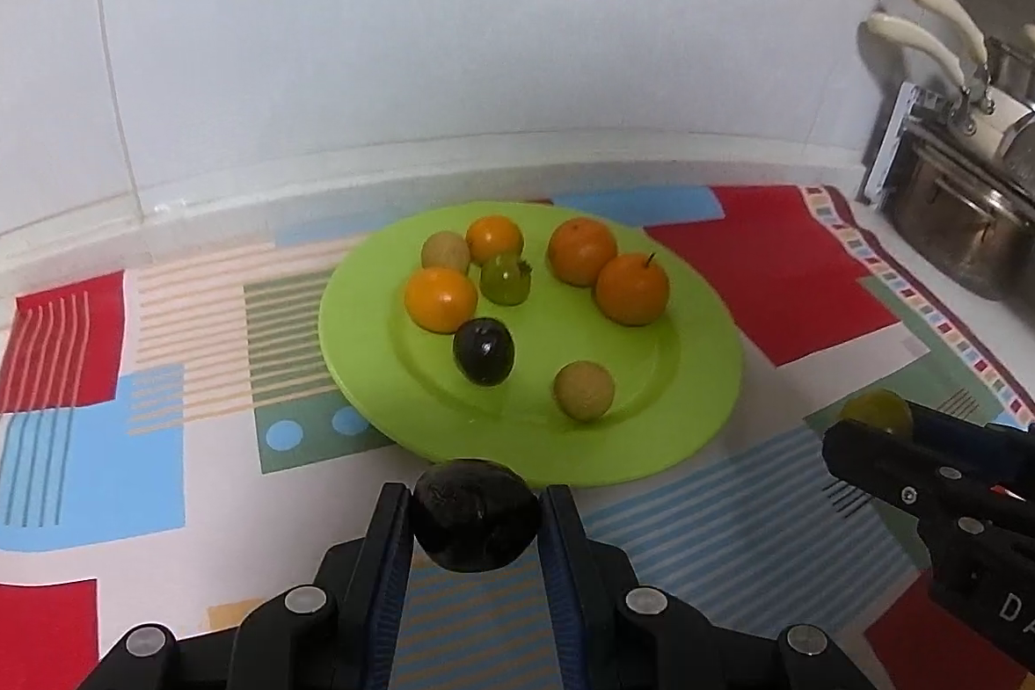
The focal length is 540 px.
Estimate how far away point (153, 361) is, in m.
0.251
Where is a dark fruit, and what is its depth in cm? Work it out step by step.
Position in the image: (477, 514)
Endpoints: (411, 515), (541, 515)
Apparent size = 541 − 411 = 130 px
Physical size ≈ 2.8 cm
Depth = focal length × physical size ÷ apparent size = 540 × 2.8 ÷ 130 = 11.6 cm
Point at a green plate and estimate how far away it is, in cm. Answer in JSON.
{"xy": [702, 382], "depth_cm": 24.4}
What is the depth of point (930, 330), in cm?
32.6
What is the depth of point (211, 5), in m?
0.218
